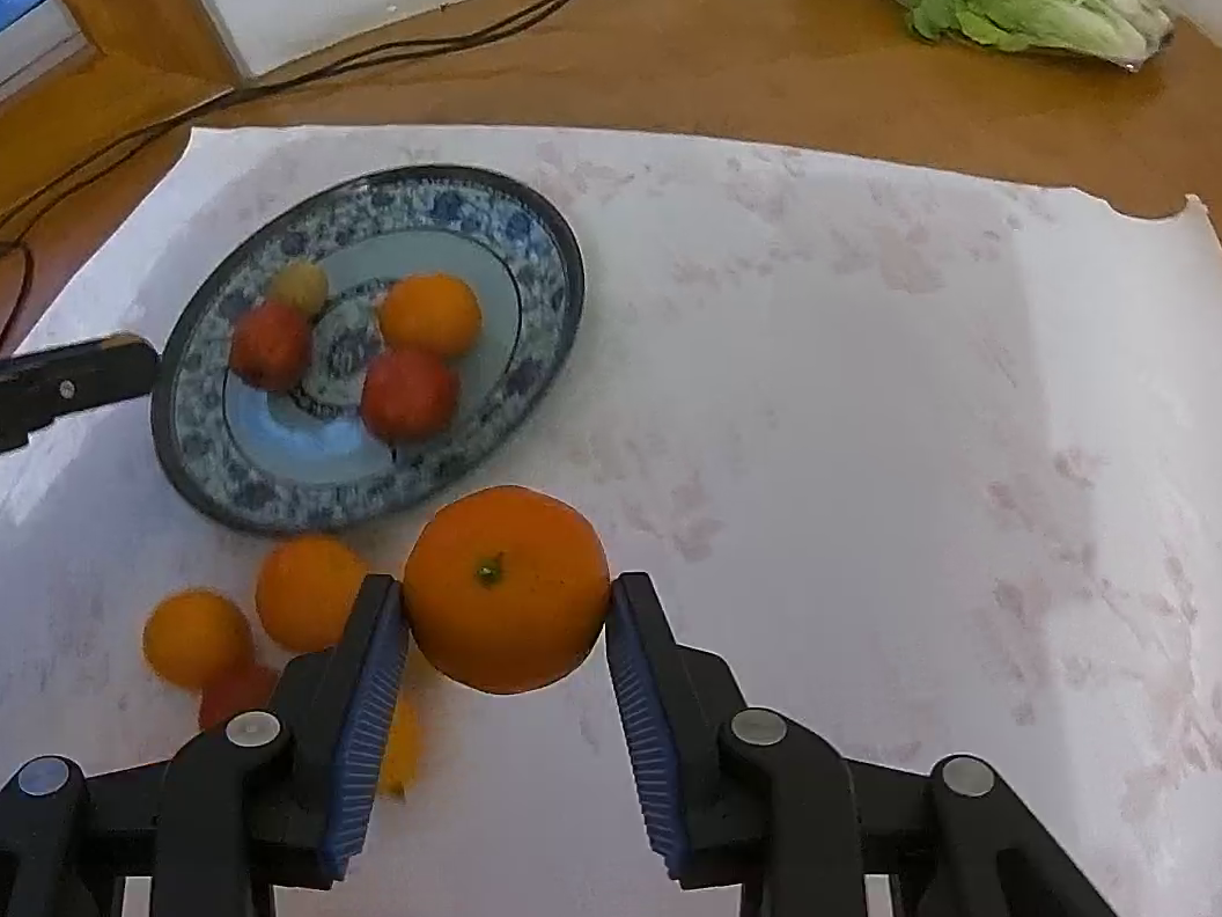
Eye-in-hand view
Question: Advising a photographer using on-camera flash on two matching objects: which risks being overexposed, the orange at (506, 581) or the red fruit at (267, 357)?
Answer: the orange

Question: A horizontal scan of the image sees the red fruit at (267, 357) before the orange at (506, 581). At which edge, left or right, does the scan finish?
Answer: right

Question: If a sideways scanning beam hits the orange at (506, 581) after the red fruit at (267, 357), is it travelling toward the right or left?
Answer: right

Question: If the items were listed from top to bottom as they appear in the image, would the orange at (506, 581) come before the red fruit at (267, 357)?
Answer: no

